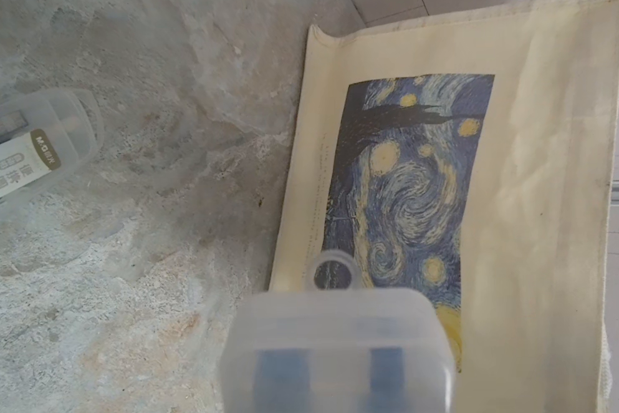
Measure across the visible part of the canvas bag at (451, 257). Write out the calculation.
True size ≈ 26.0 cm
Opposite edges: (276, 251), (604, 264)
Size in pixels = sqrt((604 - 276)^2 + (264 - 251)^2) = 328 px
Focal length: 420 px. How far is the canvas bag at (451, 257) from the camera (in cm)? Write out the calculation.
Distance from the camera = focal length * true size / size in pixels = 420 * 26.0 / 328 = 33.3 cm
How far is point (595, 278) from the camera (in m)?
0.24
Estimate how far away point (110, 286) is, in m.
0.27
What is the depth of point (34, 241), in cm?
23.6
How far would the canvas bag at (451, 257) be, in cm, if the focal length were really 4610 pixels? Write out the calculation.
Distance from the camera = focal length * true size / size in pixels = 4610 * 26.0 / 328 = 365.4 cm
